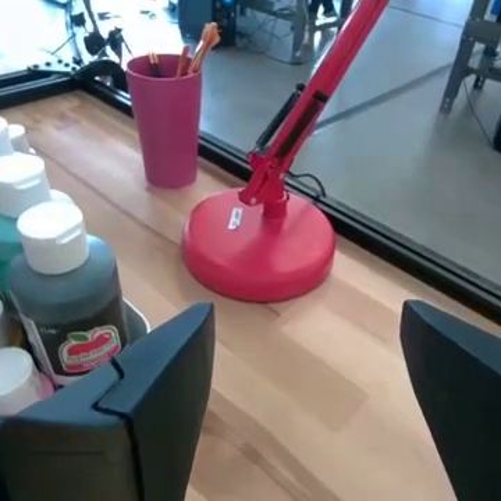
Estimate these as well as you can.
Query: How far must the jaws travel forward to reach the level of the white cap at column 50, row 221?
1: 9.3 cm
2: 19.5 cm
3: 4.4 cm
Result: 1
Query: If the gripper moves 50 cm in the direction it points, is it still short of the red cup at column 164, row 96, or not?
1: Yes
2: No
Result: 2
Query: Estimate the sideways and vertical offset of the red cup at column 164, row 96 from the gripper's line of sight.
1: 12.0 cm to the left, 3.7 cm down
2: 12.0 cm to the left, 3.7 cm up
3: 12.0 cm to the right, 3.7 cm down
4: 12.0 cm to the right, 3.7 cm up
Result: 2
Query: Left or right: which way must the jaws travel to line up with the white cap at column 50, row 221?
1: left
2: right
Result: 1
